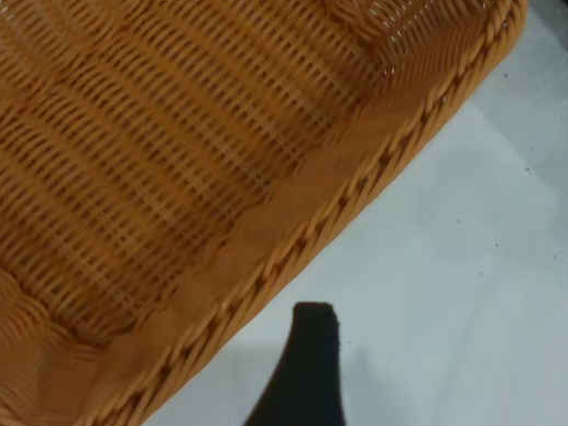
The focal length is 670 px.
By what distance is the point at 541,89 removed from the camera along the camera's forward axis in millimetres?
412

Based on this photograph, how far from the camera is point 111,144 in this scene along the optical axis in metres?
0.352

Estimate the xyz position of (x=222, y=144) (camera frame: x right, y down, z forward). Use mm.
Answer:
(-32, -36, 357)

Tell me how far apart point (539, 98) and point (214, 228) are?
8.44 inches

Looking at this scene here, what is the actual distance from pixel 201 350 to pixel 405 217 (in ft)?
0.602

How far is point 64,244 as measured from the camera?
33.9 centimetres

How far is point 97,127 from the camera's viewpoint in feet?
1.153

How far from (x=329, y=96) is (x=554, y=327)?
0.183 meters

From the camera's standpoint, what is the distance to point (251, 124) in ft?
1.192

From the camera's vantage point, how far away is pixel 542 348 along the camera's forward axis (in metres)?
0.387

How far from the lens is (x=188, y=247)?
347 millimetres

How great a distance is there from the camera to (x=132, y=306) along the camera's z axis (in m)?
0.337

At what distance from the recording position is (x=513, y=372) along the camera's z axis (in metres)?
0.384

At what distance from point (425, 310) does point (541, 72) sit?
0.163 metres

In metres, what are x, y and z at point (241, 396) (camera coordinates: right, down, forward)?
(-0.023, 0.100, 0.369)

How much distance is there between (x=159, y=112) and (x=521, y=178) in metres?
0.214

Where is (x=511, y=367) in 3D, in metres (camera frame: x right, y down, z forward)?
(0.127, 0.086, 0.384)

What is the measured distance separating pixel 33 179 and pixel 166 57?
95 mm
